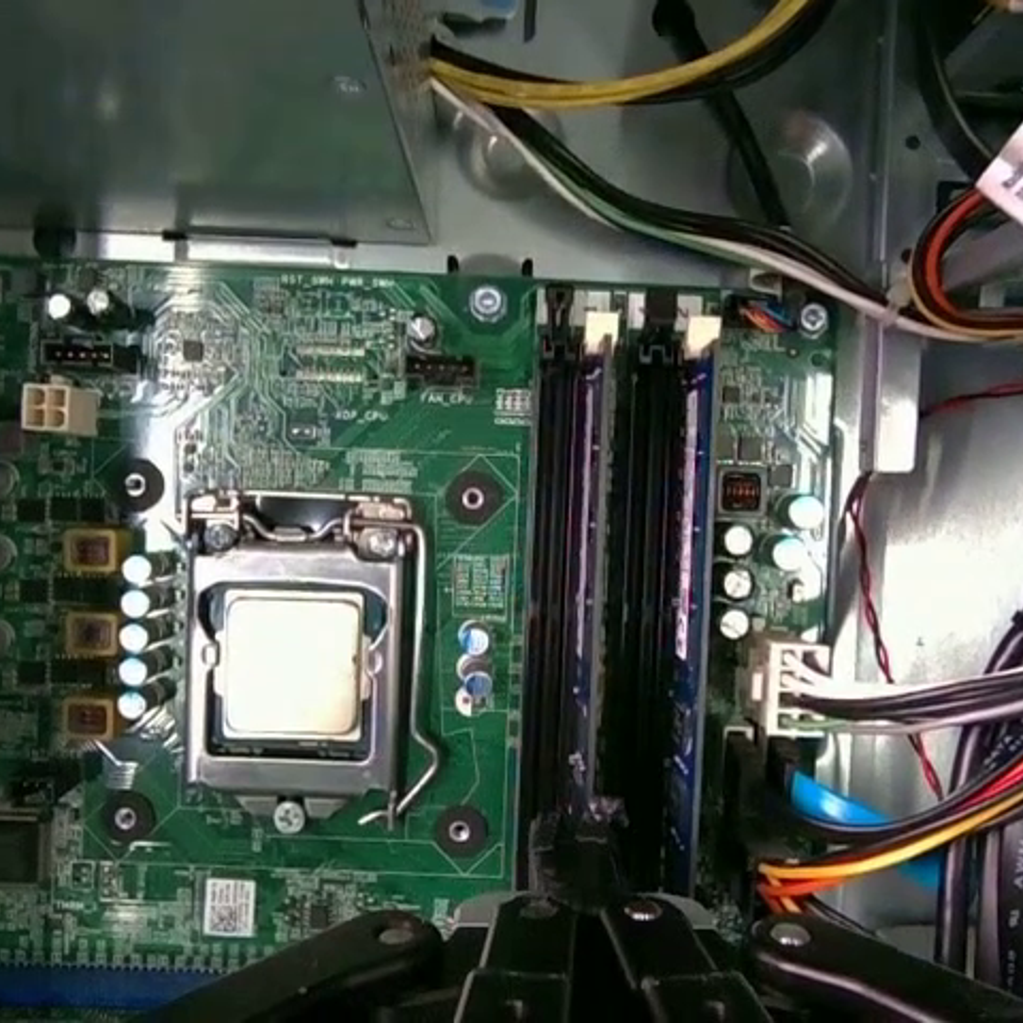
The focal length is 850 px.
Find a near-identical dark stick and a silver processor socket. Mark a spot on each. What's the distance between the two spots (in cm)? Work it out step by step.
Near-identical dark stick: pixel (691, 578), depth ≈ 16.9 cm
Silver processor socket: pixel (299, 661), depth ≈ 18.4 cm
Offset in the image plane ≈ 8.4 cm
Depth offset = 18.4 - 16.9 = 1.5 cm
Total distance = √(offset in the image plane² + depth offset²) = √(8.4² + 1.5²) = 8.5 cm
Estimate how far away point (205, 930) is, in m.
0.190
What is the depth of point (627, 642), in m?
0.185
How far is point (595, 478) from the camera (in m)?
0.182
